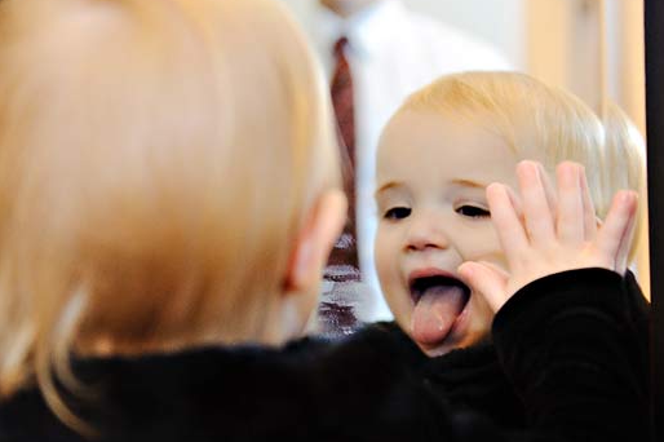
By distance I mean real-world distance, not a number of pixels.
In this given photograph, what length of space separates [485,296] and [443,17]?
28cm

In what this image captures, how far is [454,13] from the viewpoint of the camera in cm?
106

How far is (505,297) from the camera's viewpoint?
0.73 meters

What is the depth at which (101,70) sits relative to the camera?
1.96 feet

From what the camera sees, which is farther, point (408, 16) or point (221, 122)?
point (408, 16)

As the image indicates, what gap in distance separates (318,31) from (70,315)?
25 centimetres

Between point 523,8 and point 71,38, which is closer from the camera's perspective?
point 71,38

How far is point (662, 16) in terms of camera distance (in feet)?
2.26

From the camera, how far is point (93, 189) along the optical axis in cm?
59

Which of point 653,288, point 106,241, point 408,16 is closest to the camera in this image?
point 106,241

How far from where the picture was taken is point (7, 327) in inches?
25.0

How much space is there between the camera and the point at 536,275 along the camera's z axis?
2.33 ft

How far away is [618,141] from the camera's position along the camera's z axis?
0.74 m

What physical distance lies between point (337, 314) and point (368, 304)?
32mm

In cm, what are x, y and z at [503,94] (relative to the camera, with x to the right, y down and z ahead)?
(12, -9, 78)

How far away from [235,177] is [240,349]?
10 centimetres

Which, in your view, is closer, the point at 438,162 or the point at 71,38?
the point at 71,38

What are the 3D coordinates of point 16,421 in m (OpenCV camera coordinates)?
(-0.17, 0.11, 0.61)

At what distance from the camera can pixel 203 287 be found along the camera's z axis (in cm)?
62

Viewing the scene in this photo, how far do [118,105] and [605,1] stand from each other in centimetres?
38

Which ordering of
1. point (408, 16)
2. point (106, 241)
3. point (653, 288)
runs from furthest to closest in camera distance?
point (408, 16), point (653, 288), point (106, 241)

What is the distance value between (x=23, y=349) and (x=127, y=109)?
15 cm

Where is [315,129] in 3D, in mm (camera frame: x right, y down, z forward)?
(-9, -52, 634)
